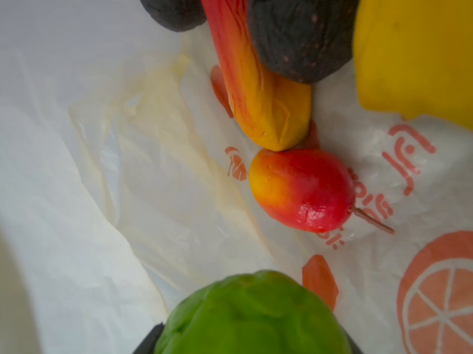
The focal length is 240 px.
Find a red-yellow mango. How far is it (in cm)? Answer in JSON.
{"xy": [303, 191], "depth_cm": 13.5}
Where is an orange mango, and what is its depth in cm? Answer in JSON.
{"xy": [261, 98], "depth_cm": 13.0}
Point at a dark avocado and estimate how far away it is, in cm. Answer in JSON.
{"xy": [299, 34], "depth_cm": 8.8}
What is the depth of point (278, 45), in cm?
9.5
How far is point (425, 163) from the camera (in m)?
0.116
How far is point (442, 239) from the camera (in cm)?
12.2
